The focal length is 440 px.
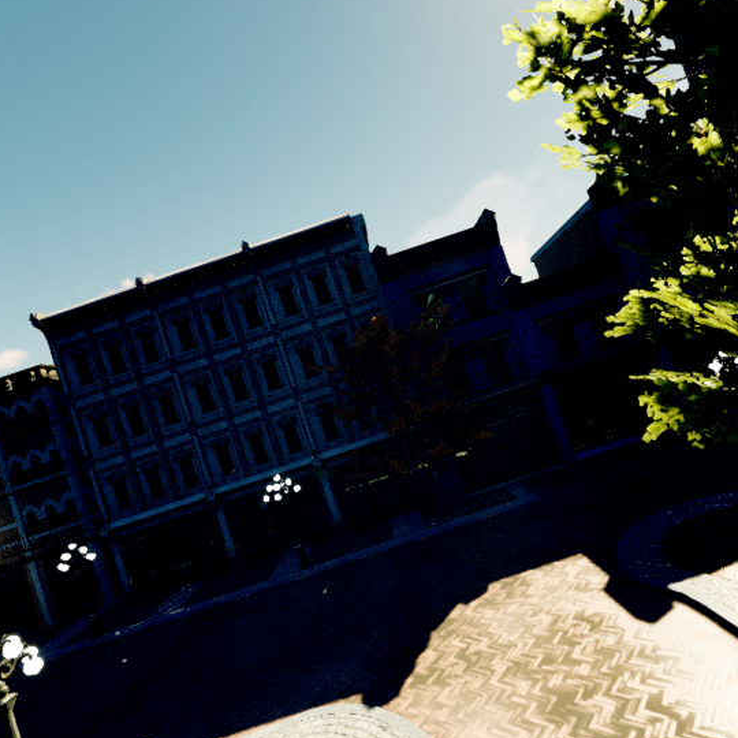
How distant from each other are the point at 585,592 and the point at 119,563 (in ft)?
64.2

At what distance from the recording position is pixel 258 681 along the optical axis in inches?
395

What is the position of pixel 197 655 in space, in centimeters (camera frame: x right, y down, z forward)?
(-496, 830, 1249)

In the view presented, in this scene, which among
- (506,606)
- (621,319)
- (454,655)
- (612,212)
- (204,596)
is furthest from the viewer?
(612,212)

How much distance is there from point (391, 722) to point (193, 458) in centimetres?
1536

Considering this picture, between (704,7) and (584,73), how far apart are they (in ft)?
4.93

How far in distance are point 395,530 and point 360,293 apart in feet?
34.2

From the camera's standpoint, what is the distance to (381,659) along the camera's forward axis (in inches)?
365

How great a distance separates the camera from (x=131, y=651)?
1444cm

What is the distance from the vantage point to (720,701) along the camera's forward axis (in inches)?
225

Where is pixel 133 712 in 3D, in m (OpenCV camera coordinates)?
(-5.75, 8.41, 10.52)

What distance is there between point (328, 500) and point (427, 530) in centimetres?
523

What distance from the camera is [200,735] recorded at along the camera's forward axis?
28.7ft

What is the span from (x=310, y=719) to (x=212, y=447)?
13667 millimetres

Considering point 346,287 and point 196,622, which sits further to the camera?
point 346,287

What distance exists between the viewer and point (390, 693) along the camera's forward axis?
809 cm

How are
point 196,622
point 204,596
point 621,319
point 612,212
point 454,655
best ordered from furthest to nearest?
point 612,212 → point 204,596 → point 196,622 → point 454,655 → point 621,319

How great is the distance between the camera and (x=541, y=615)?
892 centimetres

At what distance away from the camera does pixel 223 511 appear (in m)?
19.7

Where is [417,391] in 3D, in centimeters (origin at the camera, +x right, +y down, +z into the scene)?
(203, 95, 1810)

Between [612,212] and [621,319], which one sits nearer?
[621,319]

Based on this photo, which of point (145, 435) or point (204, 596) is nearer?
point (204, 596)

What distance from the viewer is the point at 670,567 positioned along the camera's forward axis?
355 inches
